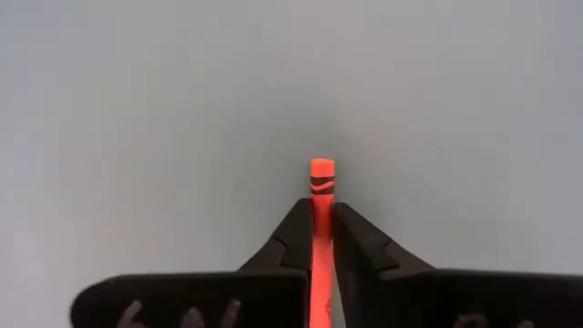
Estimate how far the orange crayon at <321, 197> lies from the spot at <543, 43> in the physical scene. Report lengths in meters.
0.089 m
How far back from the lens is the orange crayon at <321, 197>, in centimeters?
10.2 cm
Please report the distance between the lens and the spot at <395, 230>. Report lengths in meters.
0.108 m
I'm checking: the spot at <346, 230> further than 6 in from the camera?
no
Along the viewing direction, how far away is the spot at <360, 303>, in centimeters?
7.7 cm
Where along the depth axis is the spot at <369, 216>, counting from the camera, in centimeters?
10.9 cm
